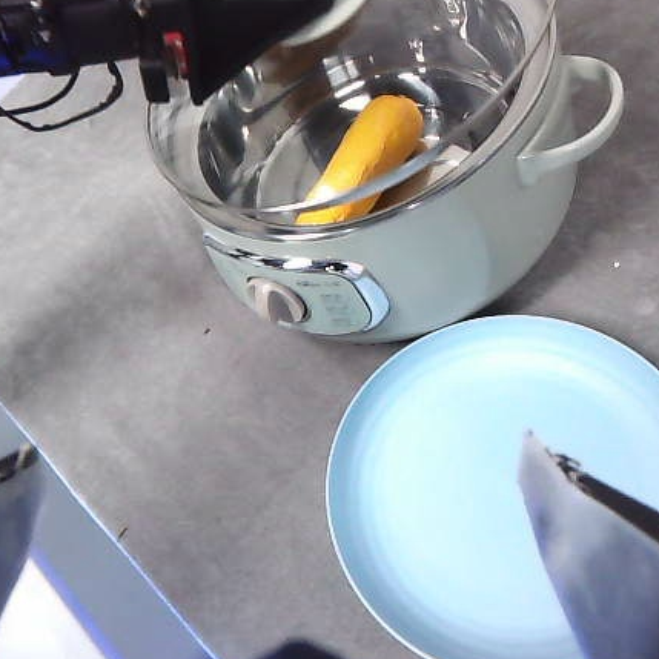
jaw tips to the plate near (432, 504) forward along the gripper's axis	8.6 inches
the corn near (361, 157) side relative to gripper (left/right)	right
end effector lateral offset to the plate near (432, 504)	right 3.2 inches
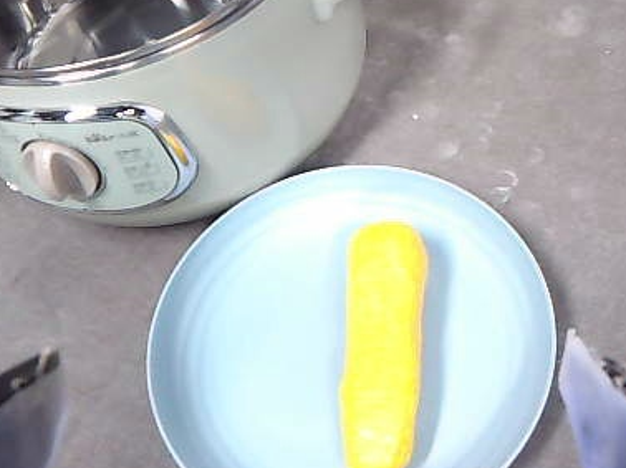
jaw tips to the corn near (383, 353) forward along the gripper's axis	7.0 inches
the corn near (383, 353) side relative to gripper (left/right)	right
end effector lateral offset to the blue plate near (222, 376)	left 1.9 inches
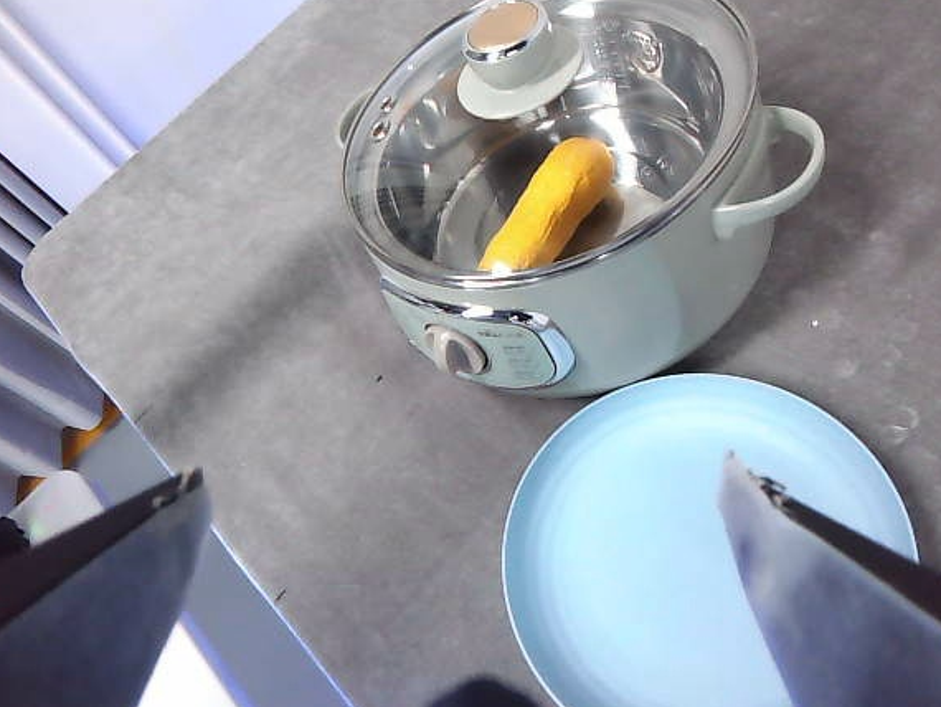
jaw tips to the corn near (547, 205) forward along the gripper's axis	13.1 inches
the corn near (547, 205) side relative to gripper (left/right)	right
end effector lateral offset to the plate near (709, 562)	right 4.8 inches
